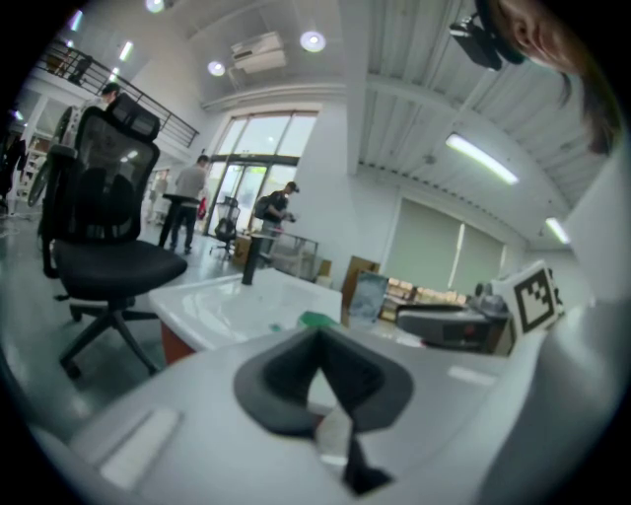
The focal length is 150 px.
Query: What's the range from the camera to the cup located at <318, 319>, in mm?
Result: 218 millimetres.
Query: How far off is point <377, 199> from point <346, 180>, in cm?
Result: 76.0 centimetres.
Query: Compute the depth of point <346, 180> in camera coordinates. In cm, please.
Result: 290.4 centimetres.
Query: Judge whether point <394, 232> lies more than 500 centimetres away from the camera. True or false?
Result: False.
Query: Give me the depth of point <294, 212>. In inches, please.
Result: 119.7 inches.
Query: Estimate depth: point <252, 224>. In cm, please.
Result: 342.4 centimetres.
